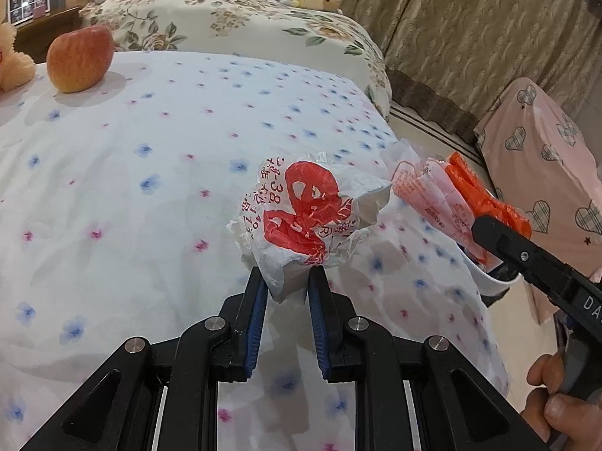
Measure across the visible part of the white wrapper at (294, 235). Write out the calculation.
Real size ≈ 5.6 cm
Edges: (267, 284), (336, 162)
Apparent size = √((336 - 267)² + (284 - 162)²) = 140 px
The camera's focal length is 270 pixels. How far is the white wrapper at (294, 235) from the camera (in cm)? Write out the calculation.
Depth = focal length · real size / apparent size = 270 · 5.6 / 140 = 10.8 cm
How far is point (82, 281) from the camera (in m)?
0.115
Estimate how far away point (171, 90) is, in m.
0.263
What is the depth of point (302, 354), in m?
0.124
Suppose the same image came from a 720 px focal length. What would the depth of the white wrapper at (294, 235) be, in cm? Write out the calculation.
Depth = focal length · real size / apparent size = 720 · 5.6 / 140 = 28.8 cm
